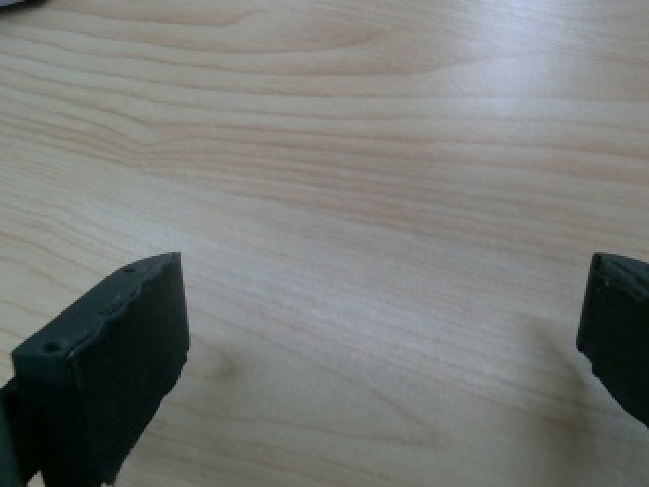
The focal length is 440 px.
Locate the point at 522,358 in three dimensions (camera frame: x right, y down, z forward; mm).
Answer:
(47, 27, 102)

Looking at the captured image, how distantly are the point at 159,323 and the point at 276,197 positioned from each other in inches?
2.41

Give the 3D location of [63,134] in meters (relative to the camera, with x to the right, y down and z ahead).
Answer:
(-0.087, -0.036, 0.151)

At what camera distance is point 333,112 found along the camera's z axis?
14.6cm

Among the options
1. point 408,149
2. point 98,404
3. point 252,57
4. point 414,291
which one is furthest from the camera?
point 252,57

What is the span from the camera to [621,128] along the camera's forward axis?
13.3 centimetres

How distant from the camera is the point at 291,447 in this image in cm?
9.8

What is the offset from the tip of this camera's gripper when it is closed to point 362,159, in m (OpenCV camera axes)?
(-0.003, -0.032, 0.024)

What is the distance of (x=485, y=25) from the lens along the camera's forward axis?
0.161 metres

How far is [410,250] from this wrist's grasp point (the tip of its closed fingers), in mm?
12

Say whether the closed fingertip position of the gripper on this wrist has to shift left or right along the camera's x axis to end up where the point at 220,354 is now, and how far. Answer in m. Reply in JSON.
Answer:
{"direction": "left", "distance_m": 0.040}

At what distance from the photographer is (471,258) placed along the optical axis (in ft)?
0.380

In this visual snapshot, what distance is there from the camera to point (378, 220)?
0.124m

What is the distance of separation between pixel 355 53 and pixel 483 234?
0.275ft

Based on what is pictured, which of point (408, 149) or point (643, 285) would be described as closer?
point (643, 285)

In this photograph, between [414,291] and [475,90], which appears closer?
[414,291]

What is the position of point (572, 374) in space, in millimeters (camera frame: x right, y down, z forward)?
(58, 30, 99)

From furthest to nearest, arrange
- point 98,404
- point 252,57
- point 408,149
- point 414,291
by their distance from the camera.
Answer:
point 252,57 → point 408,149 → point 414,291 → point 98,404

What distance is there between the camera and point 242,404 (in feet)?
0.339

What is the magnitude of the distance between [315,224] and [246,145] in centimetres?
3.8

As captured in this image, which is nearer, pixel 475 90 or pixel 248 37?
pixel 475 90

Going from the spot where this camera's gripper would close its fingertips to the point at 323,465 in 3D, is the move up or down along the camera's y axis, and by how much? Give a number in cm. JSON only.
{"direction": "down", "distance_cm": 4.2}

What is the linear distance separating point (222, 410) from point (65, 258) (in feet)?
0.212

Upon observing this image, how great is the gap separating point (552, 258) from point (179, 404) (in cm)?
10.1

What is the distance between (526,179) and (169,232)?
0.344ft

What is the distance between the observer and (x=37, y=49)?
175 mm

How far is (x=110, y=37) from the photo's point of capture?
0.574ft
